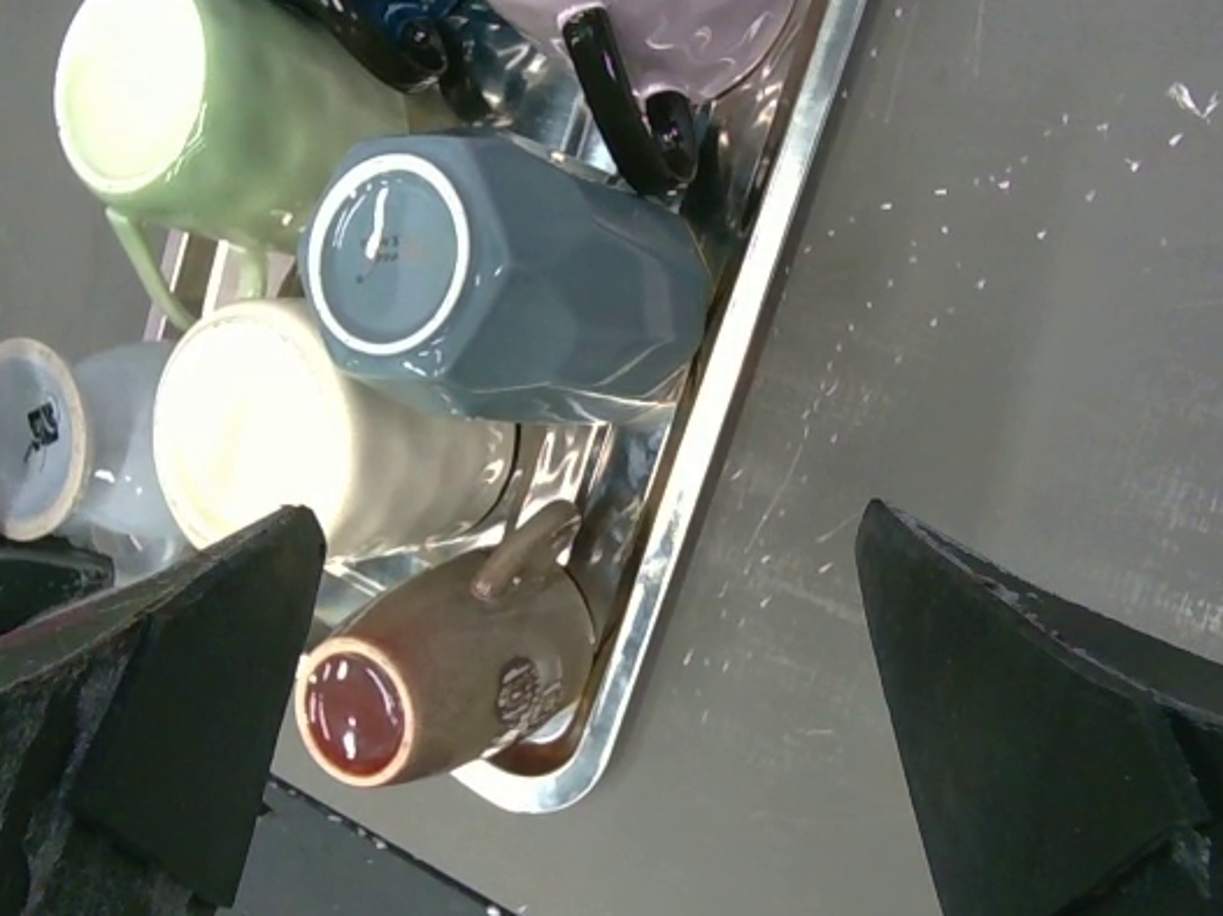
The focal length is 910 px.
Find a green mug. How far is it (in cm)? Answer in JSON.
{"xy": [210, 110], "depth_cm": 27.4}
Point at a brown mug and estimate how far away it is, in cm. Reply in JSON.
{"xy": [475, 652], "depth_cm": 26.7}
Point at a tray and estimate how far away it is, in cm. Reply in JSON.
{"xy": [640, 482], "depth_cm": 30.9}
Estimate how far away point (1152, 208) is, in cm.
24.7
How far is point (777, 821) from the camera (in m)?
0.290
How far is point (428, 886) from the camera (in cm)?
34.6
